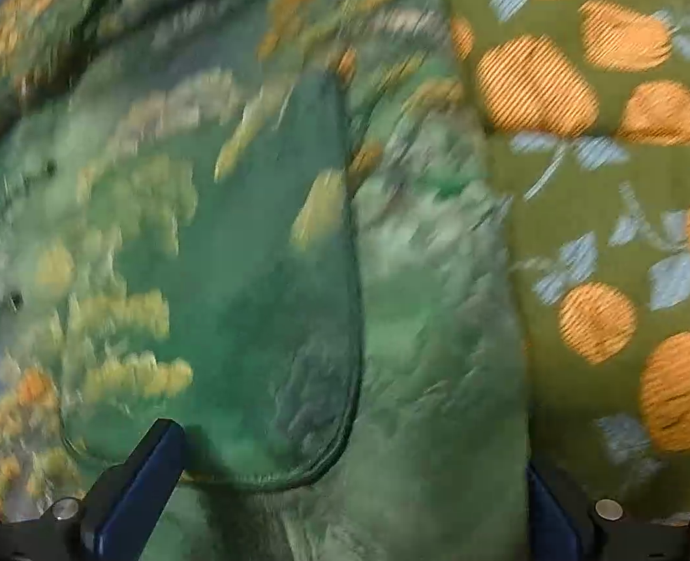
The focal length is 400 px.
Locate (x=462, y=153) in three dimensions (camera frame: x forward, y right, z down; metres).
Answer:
(0.110, 0.034, -0.037)

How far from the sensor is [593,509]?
0.203 feet

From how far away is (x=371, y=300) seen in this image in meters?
0.107

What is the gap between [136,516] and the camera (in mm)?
70

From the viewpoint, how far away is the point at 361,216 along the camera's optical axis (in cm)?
11.4

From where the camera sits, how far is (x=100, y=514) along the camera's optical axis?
0.061 metres

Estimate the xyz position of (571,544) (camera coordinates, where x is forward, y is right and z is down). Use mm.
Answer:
(56, 45, 49)

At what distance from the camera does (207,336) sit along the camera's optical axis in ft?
0.397

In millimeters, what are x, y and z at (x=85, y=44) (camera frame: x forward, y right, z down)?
(224, -196, -188)

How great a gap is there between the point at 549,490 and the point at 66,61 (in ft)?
1.250

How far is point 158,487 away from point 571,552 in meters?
0.096

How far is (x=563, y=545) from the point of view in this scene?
0.059 metres

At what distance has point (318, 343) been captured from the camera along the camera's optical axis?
0.105 metres

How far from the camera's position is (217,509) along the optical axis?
9.6 centimetres
